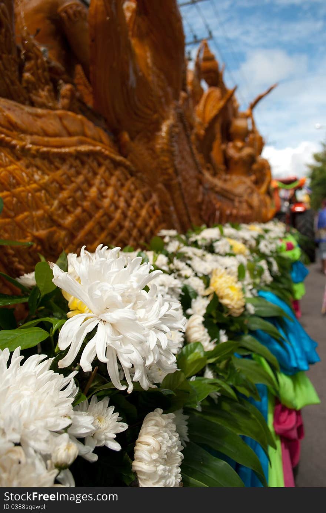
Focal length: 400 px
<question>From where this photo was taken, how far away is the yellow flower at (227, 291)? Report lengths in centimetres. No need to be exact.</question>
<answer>Depth: 71 cm.</answer>
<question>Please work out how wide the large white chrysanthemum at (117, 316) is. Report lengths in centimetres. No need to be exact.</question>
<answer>I'd estimate 11 cm.</answer>
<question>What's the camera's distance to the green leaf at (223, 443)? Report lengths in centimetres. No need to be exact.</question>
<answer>49 cm.</answer>
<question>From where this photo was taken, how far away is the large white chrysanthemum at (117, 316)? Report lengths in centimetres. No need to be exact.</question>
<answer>35 cm, roughly.</answer>
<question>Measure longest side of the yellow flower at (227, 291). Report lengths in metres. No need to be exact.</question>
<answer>Roughly 0.09 m at its longest.</answer>
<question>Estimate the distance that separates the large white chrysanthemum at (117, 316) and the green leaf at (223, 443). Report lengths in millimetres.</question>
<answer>About 246 mm apart.</answer>
